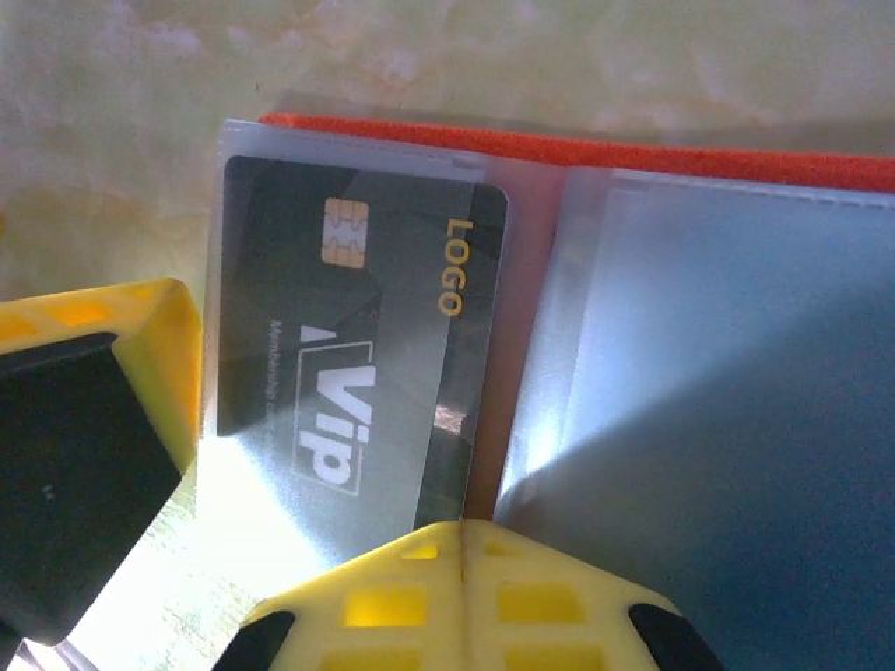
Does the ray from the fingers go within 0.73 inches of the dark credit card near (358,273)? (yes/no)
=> no
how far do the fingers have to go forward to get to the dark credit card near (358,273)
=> 2.1 centimetres
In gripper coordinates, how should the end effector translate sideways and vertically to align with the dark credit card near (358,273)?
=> 1.8 centimetres to the left and 4.2 centimetres up
